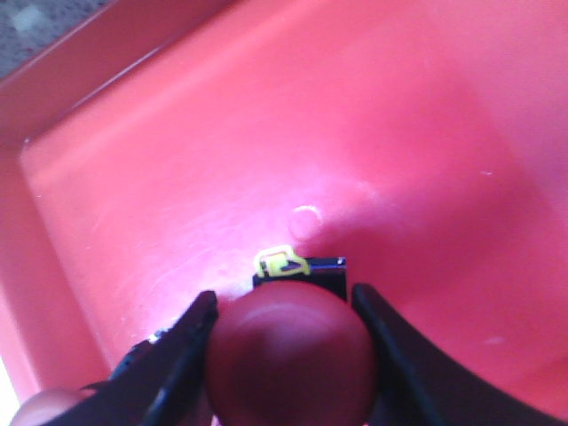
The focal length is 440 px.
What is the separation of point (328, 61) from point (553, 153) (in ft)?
0.312

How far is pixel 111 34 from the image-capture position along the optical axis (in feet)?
0.600

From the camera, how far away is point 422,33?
181mm

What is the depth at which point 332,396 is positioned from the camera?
3.31 inches

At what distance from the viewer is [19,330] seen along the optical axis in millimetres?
185

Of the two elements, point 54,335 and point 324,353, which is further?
point 54,335

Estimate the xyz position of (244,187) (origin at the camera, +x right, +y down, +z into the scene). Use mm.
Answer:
(-16, -7, 193)

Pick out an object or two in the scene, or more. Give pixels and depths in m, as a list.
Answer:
- red mushroom-head button (290, 356): 0.086 m

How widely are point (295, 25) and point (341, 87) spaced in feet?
0.115

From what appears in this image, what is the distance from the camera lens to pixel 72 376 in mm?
191

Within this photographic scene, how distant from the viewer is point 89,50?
185mm

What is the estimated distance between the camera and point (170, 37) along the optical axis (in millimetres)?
203

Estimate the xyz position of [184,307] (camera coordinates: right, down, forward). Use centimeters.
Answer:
(-4.3, 4.7, 19.6)

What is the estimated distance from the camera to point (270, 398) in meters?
0.084

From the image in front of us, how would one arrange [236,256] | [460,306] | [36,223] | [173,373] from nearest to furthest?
[173,373], [460,306], [236,256], [36,223]

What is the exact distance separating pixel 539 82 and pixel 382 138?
62 millimetres

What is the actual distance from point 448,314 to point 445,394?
0.111 m
